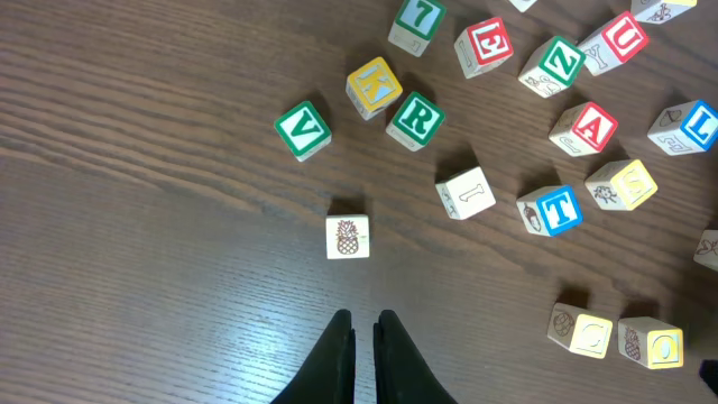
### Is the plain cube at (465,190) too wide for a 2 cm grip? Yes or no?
Yes

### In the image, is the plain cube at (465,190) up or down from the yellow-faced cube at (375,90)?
Down

